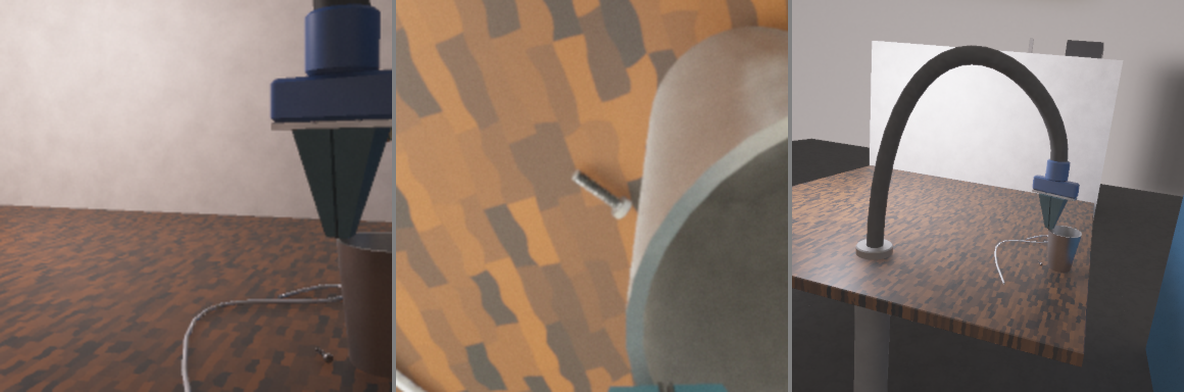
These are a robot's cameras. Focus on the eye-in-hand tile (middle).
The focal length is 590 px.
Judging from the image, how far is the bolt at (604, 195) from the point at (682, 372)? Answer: 3.2 inches
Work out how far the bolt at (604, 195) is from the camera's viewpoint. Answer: 7.6 inches
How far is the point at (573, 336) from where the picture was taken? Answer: 9.0 inches
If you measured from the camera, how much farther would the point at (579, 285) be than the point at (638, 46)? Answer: 1.5 inches
